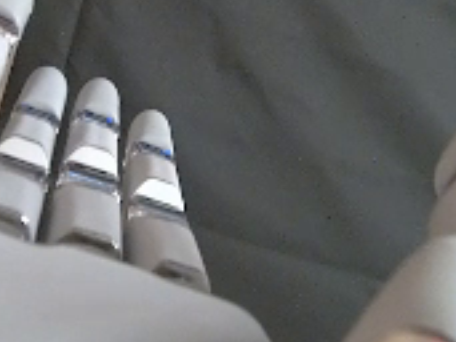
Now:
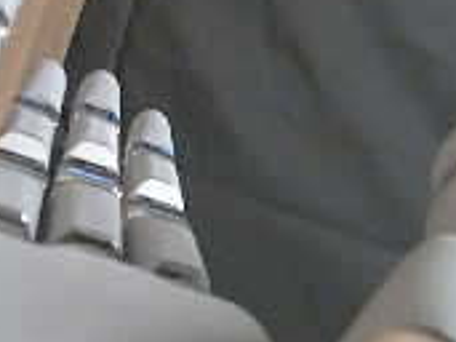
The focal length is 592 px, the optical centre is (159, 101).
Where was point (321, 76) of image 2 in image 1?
[272, 96]
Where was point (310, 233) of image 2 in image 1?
[265, 258]
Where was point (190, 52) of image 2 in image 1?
[136, 78]
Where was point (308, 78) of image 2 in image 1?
[259, 99]
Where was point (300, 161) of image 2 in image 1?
[253, 185]
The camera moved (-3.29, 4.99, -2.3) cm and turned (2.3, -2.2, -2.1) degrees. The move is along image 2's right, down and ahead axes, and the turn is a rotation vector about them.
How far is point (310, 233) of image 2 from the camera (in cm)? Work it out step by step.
Match in image 1: (265, 258)
Lens distortion: small, but non-square pixels can throw off triangulation
Depth by eye ≈ 62.8 cm
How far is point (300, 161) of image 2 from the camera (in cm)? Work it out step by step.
Match in image 1: (253, 185)
Lens distortion: small, but non-square pixels can throw off triangulation
Depth by eye ≈ 63.2 cm
